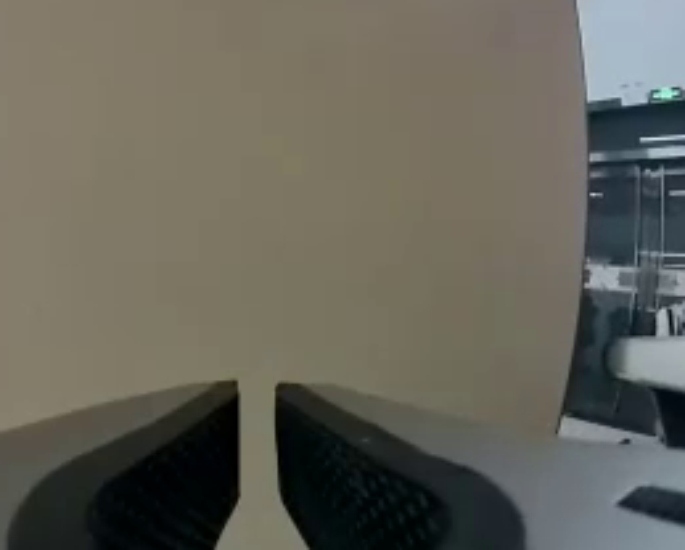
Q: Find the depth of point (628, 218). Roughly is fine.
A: ~3342 mm.
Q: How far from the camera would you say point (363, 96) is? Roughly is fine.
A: ~319 mm.
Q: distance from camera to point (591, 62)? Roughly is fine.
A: ~3267 mm.
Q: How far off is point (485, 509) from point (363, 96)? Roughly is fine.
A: ~318 mm.
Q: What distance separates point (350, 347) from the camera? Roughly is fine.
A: ~341 mm.
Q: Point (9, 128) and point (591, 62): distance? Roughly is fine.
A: ~4460 mm.
